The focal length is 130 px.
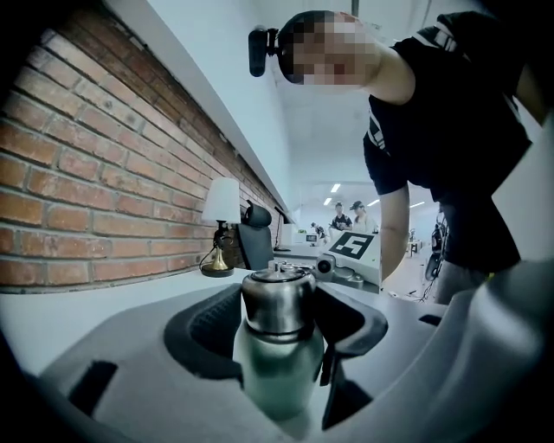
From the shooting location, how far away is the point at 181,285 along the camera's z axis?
1.031ft

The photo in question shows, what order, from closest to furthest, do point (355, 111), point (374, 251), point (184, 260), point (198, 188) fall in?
point (374, 251)
point (184, 260)
point (198, 188)
point (355, 111)

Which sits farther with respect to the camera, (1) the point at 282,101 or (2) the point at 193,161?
(1) the point at 282,101

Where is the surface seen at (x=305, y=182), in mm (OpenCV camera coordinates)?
(635, -886, 2938)

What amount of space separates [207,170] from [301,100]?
2.25 meters

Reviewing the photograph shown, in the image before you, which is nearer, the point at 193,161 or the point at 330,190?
the point at 193,161

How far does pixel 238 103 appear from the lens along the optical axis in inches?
20.52

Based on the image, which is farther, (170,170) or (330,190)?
(330,190)

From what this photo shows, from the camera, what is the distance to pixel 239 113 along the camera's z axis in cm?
54.5

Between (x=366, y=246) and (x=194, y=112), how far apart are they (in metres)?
0.76

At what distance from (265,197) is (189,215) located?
1.10 m

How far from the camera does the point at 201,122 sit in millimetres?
472

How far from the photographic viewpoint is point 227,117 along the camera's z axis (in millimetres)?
488

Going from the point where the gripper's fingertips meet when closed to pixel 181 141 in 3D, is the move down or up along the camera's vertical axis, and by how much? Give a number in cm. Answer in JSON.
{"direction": "up", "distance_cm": 36.5}

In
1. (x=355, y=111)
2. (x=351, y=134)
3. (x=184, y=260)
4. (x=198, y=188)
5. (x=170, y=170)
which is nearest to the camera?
(x=170, y=170)

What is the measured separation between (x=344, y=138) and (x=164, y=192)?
3.17 meters

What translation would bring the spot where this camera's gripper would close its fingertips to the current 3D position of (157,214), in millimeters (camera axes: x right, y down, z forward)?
(-398, -75, 227)

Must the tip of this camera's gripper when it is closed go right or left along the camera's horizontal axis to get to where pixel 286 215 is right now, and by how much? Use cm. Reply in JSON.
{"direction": "right", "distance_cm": 8.8}

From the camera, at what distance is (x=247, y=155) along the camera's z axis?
2.641 ft

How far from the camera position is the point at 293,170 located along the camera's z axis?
9.435ft

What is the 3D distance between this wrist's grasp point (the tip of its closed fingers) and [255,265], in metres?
0.73

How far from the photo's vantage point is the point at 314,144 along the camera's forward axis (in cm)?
272.9

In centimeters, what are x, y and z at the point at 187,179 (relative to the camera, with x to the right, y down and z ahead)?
(-36.6, -16.8, 45.5)

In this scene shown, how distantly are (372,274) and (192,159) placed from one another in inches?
26.46

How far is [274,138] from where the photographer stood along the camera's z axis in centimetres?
130.7

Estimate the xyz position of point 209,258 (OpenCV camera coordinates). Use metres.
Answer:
(-0.337, 0.186, 0.593)

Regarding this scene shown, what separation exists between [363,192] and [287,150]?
2.82 meters
